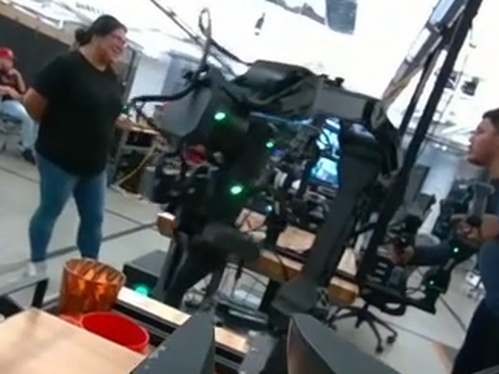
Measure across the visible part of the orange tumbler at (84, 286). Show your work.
Real size: about 8.6 cm
Endpoints: (61, 286), (121, 286)
Size in pixels = 121 - 61 = 60 px
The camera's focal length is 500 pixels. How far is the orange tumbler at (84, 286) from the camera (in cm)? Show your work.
Distance = focal length * real size / size in pixels = 500 * 8.6 / 60 = 71.7 cm
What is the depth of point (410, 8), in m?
4.630
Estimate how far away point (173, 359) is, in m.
0.081
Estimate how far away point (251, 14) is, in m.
4.999
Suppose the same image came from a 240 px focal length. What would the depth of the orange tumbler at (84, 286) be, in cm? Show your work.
Distance = focal length * real size / size in pixels = 240 * 8.6 / 60 = 34.4 cm
